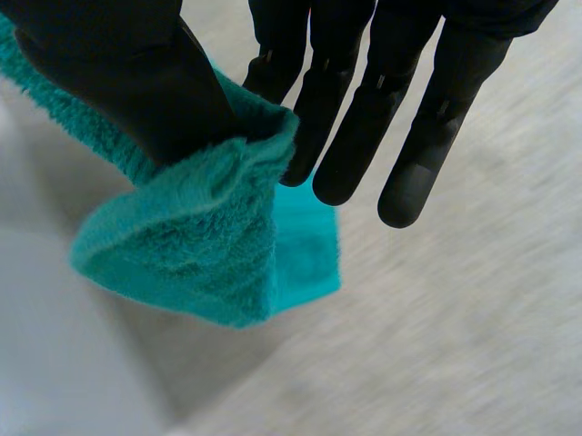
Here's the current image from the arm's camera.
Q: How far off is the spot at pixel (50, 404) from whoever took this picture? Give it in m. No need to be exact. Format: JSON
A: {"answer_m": 0.37}
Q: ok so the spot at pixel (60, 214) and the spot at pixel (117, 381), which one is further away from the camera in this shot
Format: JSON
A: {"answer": "spot at pixel (60, 214)"}
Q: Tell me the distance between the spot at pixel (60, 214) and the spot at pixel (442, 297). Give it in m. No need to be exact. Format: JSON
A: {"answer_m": 0.58}
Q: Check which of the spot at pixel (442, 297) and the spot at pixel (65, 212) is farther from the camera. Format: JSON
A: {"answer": "spot at pixel (65, 212)"}
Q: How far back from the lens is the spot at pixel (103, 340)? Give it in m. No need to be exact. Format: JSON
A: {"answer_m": 0.47}
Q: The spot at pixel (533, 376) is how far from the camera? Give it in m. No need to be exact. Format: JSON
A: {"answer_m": 0.44}
